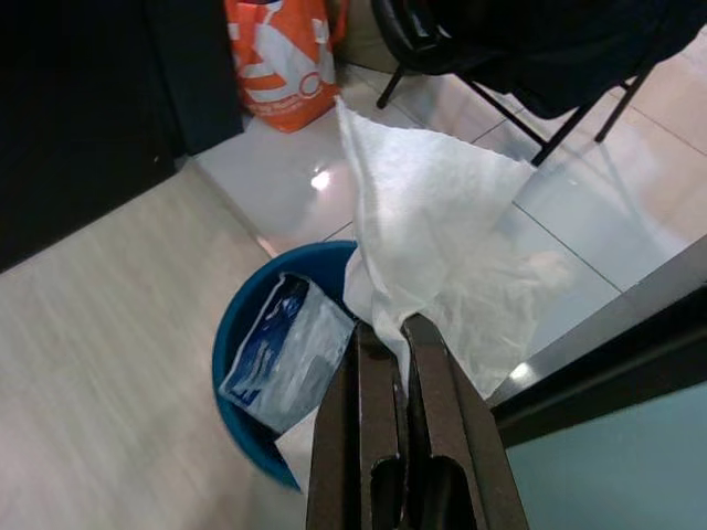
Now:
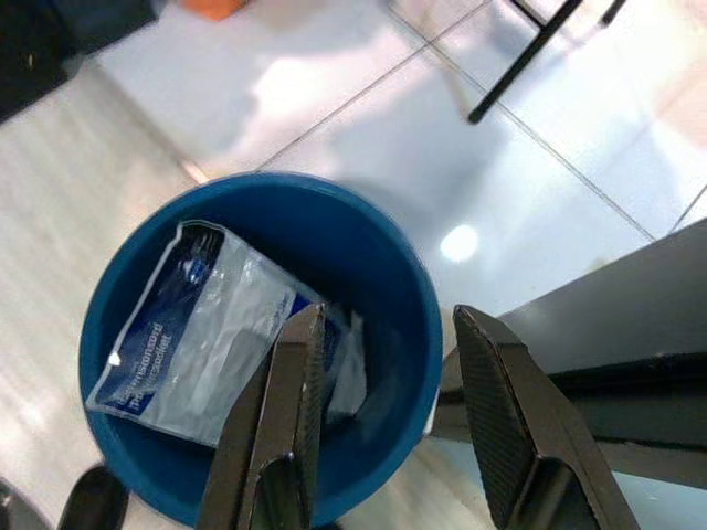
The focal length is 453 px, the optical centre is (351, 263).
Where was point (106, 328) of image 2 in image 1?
[231, 341]
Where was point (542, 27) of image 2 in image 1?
[545, 143]
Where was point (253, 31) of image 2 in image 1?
[316, 140]
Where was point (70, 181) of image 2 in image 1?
[170, 248]
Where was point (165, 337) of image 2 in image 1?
[268, 351]
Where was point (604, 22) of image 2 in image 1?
[597, 141]
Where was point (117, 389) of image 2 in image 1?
[237, 383]
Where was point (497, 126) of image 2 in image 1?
[514, 218]
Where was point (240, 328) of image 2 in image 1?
[316, 354]
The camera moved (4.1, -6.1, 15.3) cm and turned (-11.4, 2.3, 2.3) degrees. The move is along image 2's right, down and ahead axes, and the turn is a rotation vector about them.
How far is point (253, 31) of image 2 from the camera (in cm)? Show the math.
Same point in image 1: (316, 140)
Lens distortion: small
Corrected for the turn = (316, 140) rotated by (11.4, -2.3, -2.3) degrees = (287, 38)
Parallax in x = 287 − 253 = 34 px
Pixels from centre = 287 − 351 = -64 px
Depth = (focal length × move right − pixels from centre × move ahead) / parallax = (453 × 4.1 − (-64) × 15.3) / 34 = (1857.3 − (-979.2)) / 34 = 2836.5 / 34 = 83.4 cm
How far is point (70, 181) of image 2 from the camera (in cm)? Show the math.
Same point in image 1: (170, 248)
Lens distortion: small
Corrected for the turn = (170, 248) rotated by (11.4, -2.3, -2.3) degrees = (141, 163)
Parallax in x = 141 − 70 = 71 px
Pixels from centre = 141 − 351 = -210 px
Depth = (focal length × move right − pixels from centre × move ahead) / parallax = (453 × 4.1 − (-210) × 15.3) / 71 = (1857.3 − (-3213)) / 71 = 5070.3 / 71 = 71.4 cm
